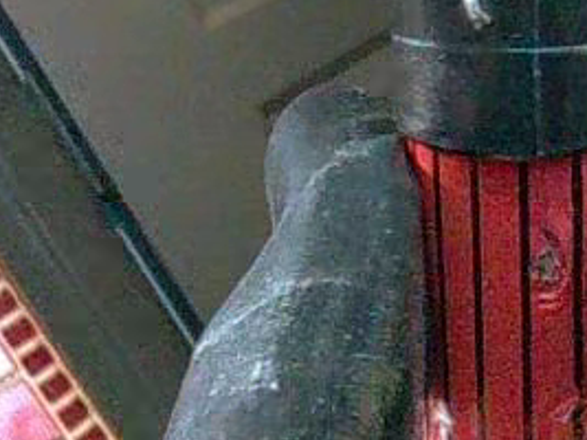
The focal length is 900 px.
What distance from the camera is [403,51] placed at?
0.076 m

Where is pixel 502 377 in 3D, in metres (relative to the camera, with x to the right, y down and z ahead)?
(0.019, 0.014, 0.083)

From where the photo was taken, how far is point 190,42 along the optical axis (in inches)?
26.09

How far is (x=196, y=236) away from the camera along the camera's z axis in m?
0.655

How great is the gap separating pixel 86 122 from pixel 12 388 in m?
0.170

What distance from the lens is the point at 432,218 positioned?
0.079 meters

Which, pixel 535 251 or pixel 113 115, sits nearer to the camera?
pixel 535 251

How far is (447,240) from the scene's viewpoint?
7.9 cm

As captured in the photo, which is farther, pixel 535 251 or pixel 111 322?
pixel 111 322

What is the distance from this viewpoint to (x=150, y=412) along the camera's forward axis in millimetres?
630

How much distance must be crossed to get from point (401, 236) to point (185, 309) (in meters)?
0.582

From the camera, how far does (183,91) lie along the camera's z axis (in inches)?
25.88

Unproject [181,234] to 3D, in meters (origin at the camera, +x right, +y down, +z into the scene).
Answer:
(-0.075, 0.008, 0.650)

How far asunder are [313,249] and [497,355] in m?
0.023

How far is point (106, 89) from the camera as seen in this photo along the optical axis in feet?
2.079

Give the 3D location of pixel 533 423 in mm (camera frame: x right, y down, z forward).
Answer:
(23, 19, 86)

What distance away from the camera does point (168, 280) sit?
64.2 cm

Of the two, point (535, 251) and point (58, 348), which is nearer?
point (535, 251)

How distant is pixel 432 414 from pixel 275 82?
24.10 inches
